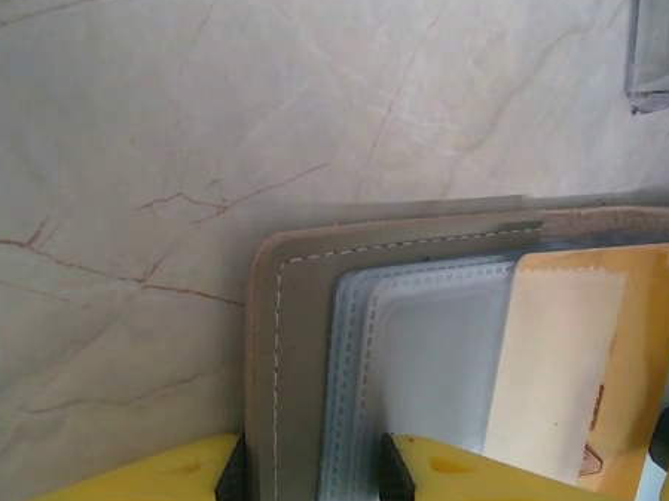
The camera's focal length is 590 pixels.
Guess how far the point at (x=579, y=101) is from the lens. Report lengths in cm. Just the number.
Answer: 11
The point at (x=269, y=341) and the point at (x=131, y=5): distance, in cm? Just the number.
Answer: 5
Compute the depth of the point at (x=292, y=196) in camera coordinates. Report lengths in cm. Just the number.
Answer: 8
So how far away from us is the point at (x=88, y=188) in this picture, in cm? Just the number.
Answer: 7
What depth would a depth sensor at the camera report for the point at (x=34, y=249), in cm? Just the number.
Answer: 7
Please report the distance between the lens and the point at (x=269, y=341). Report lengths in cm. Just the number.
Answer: 8
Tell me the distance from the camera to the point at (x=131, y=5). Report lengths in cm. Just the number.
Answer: 7
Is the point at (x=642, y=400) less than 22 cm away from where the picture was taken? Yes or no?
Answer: Yes.
